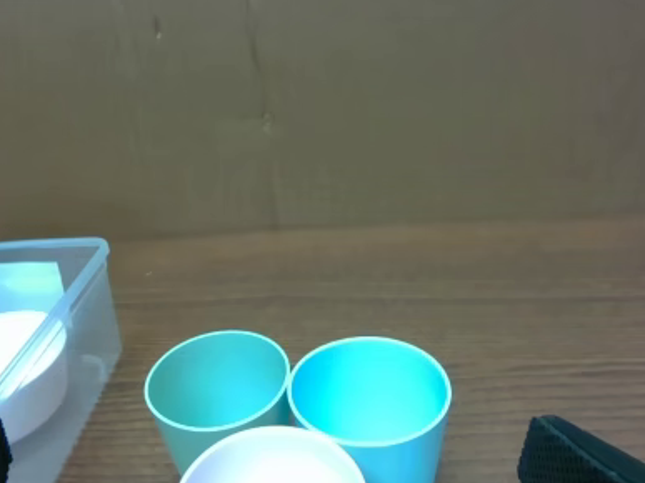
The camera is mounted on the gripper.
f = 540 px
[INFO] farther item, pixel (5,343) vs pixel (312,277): pixel (312,277)
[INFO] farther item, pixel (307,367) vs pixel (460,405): pixel (460,405)
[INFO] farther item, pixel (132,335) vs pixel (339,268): pixel (339,268)
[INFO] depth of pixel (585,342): 42 cm
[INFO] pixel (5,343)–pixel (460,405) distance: 34 cm
